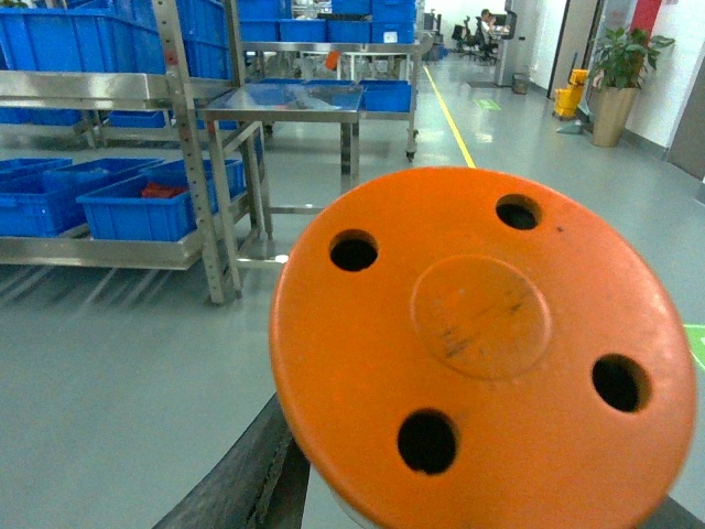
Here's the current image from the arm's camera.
Prompt: Depth estimate for the surface at (446,325), please. (Unit: centimeters)
Response: 7.8

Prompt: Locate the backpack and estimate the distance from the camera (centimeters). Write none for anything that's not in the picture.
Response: none

Prompt: Find the orange cap. Give the pixel, then the depth in centimeters. Write none for anything that's not in the picture.
Response: (485,354), 7.6 centimeters

Prompt: What is the depth value of the surface at (490,477)? (Unit: centimeters)
Response: 6.7

